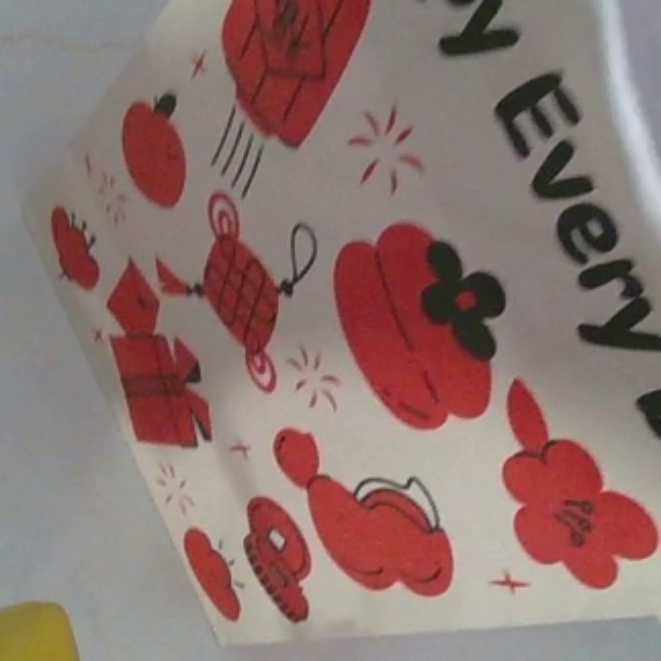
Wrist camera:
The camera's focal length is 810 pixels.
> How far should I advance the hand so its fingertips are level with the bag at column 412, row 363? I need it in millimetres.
120 mm
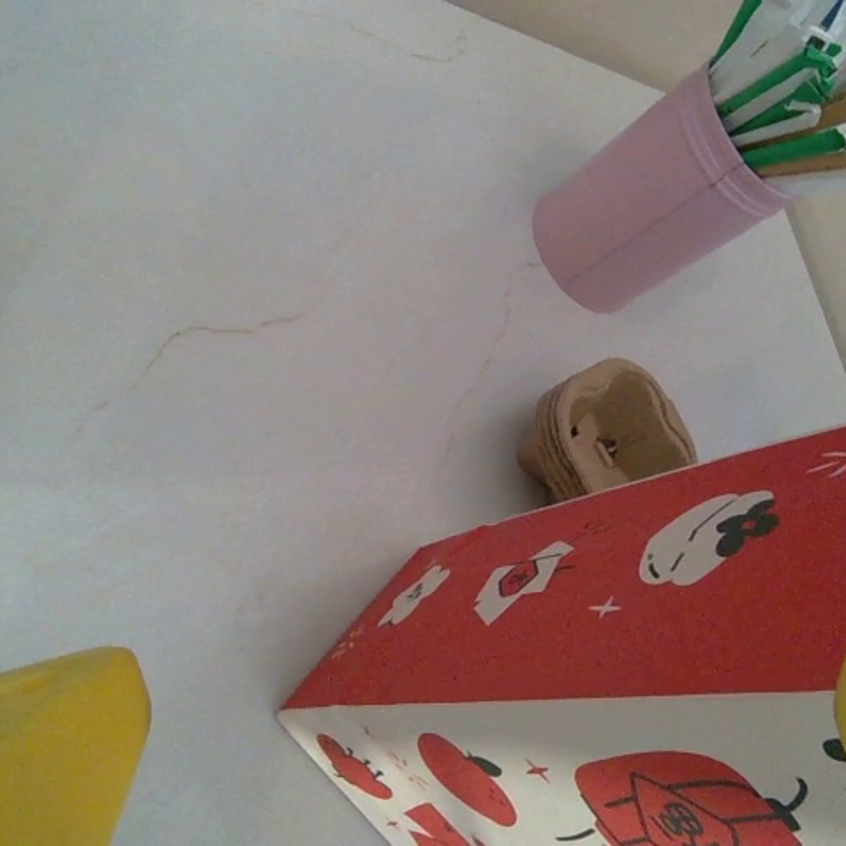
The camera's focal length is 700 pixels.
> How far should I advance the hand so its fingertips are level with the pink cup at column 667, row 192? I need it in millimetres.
377 mm
